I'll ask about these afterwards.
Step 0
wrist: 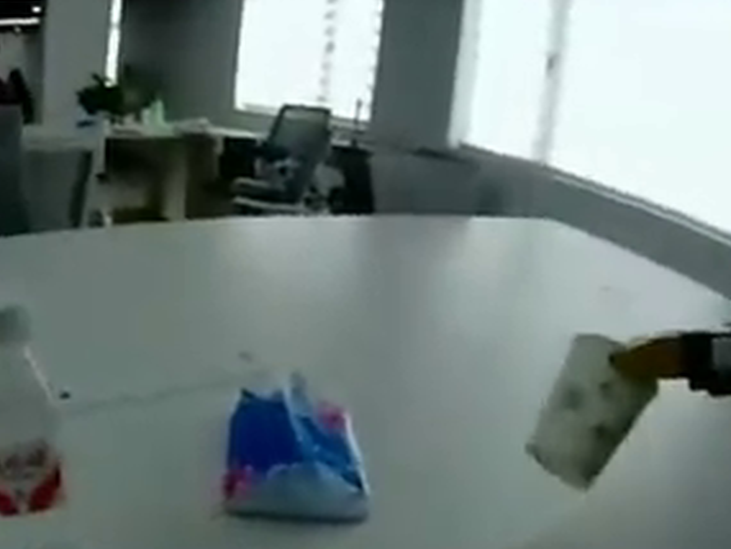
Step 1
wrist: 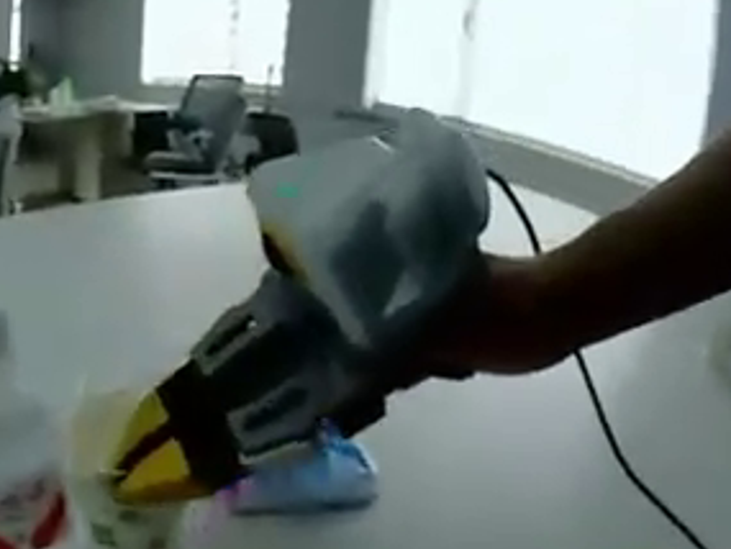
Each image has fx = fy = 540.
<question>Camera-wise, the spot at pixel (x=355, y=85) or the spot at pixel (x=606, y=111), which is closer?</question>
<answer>the spot at pixel (x=606, y=111)</answer>
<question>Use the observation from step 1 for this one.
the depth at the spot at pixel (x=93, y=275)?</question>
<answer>about 60.1 cm</answer>
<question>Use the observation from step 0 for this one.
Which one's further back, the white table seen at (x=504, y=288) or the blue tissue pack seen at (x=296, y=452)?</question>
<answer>the white table</answer>
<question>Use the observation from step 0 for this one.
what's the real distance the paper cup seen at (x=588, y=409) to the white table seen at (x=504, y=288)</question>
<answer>about 53.5 cm</answer>
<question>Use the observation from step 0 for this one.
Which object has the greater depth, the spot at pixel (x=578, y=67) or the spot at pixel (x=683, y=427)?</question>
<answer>the spot at pixel (x=578, y=67)</answer>
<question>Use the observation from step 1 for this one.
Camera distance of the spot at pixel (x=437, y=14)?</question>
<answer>about 262.5 cm</answer>
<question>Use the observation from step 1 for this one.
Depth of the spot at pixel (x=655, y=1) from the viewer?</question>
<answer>about 184.5 cm</answer>
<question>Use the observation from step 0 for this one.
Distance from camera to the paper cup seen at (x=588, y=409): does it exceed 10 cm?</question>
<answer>yep</answer>
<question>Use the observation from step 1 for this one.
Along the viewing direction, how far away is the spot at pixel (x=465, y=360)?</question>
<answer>about 24.3 cm</answer>
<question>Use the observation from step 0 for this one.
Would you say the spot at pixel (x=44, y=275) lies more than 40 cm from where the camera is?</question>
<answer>yep</answer>
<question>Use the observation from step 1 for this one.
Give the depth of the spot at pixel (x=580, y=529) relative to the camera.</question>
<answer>about 33.0 cm</answer>
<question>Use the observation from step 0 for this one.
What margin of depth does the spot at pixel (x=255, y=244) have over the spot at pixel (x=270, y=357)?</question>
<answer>about 34.1 cm</answer>
